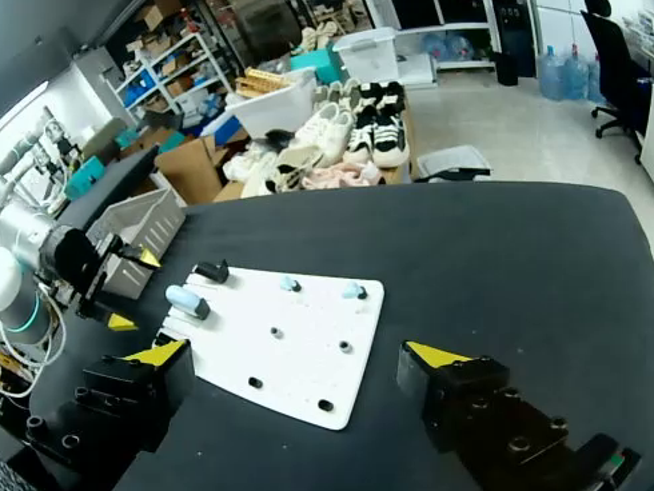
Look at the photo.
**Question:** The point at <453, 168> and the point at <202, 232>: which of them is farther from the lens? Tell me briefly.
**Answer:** Farther: the point at <453, 168>

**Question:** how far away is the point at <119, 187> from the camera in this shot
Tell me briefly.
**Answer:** Approximately 1.1 meters.

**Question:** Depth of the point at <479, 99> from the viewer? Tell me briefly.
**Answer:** It's about 1.9 meters away.

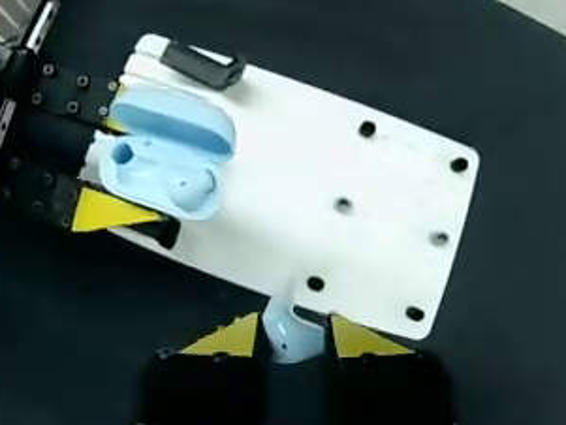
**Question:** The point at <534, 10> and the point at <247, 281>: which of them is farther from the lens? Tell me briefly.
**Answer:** Farther: the point at <534, 10>

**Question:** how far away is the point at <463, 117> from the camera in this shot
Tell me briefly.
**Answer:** Approximately 0.3 meters.

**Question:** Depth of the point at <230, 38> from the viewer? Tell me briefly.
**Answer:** It's about 0.3 meters away.

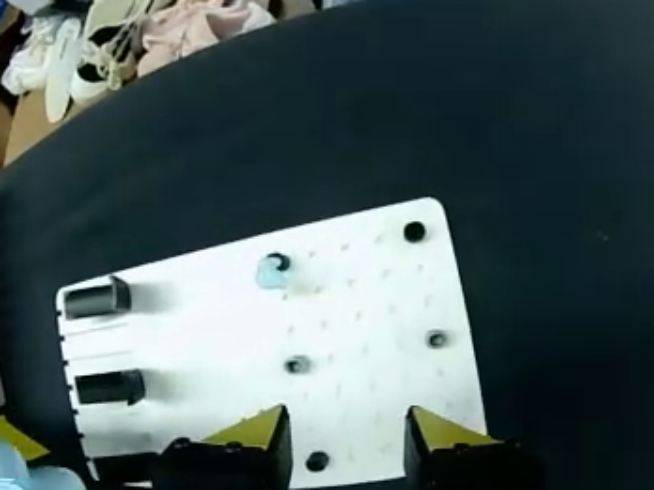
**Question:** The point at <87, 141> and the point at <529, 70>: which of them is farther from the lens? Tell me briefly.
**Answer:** Farther: the point at <87, 141>

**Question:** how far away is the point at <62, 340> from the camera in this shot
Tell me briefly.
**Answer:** Approximately 0.3 meters.

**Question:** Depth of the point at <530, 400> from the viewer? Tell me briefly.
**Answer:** It's about 0.2 meters away.

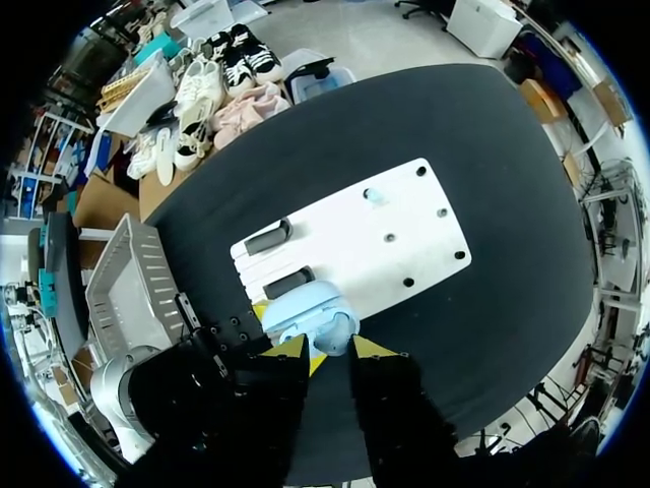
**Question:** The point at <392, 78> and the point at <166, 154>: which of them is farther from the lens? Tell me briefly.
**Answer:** Farther: the point at <166, 154>

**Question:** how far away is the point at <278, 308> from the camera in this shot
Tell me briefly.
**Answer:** Approximately 0.1 meters.

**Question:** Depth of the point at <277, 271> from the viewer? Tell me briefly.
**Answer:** It's about 0.3 meters away.

